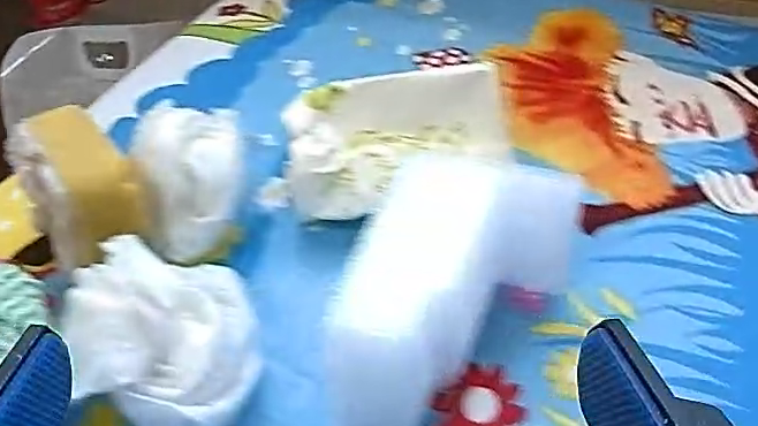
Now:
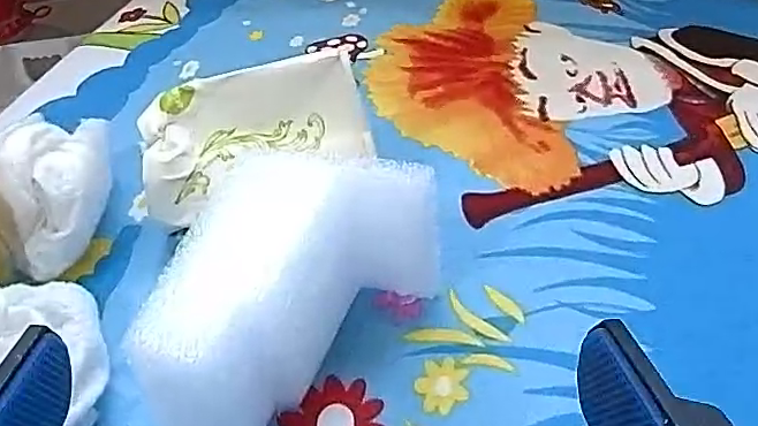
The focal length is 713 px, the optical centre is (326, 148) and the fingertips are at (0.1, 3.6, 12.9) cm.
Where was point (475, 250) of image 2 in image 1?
[589, 254]
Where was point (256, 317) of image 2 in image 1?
[444, 304]
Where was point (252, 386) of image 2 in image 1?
[424, 368]
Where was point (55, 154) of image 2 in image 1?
[205, 141]
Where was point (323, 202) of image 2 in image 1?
[491, 202]
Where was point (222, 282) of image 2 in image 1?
[408, 271]
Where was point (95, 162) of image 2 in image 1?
[237, 151]
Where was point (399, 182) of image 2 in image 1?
[550, 189]
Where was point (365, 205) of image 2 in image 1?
[520, 208]
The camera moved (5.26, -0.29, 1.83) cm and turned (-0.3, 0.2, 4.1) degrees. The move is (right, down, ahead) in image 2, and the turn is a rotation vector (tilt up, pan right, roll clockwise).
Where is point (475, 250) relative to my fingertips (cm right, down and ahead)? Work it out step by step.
In image 1: (589, 254)
Lens distortion: too large to triangulate
Estimated depth ≈ 24.6 cm
Right of the camera ≈ 5.3 cm
Down from the camera ≈ 3.6 cm
From the fingertips = (right, down, depth) - fingertips = (5.3, 3.6, 24.6) - (0.1, 3.6, 12.9) = (5.2, 0.0, 11.7) cm
Between the fingers? no
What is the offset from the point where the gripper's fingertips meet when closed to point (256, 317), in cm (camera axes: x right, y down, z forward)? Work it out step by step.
In image 1: (444, 304)
Lens distortion: small
With the camera's turn undone = (444, 304) rotated by (0.3, -0.2, -4.1) degrees = (452, 291)
Shift in x = 452 - 256 = 196 px
Pixels from centre = 452 - 326 = 126 px
Depth = (focal length × move right - pixels from centre × move ahead) / shift = (713 × 5.26 - 126 × 1.83) / 196 = (3750.38 - 230.58) / 196 = 3519.8 / 196 = 18.0 cm
Right of the camera = (x - centre x) × depth / focal length = (256 - 326) × 18.0 / 713 = -1.8 cm
Down from the camera = (y - centre y) × depth / focal length = (317 - 148) × 18.0 / 713 = 4.3 cm
From the fingertips = (right, down, depth) - fingertips = (-1.8, 4.3, 18.0) - (0.1, 3.6, 12.9) = (-1.9, 0.7, 5.1) cm
Between the fingers? no
